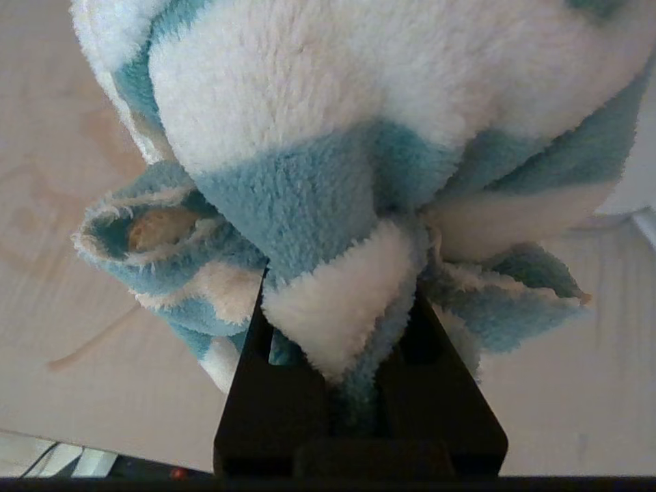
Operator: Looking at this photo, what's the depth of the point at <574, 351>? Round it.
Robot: 35 centimeters.
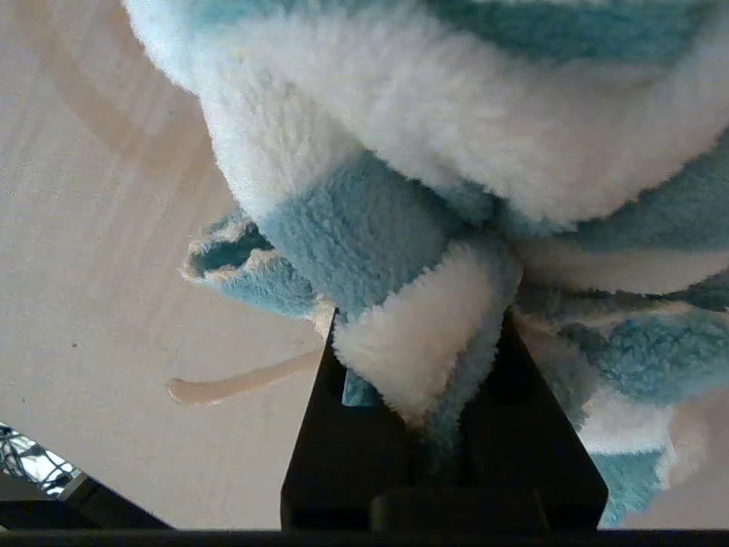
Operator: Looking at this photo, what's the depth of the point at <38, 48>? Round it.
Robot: 20 centimeters.
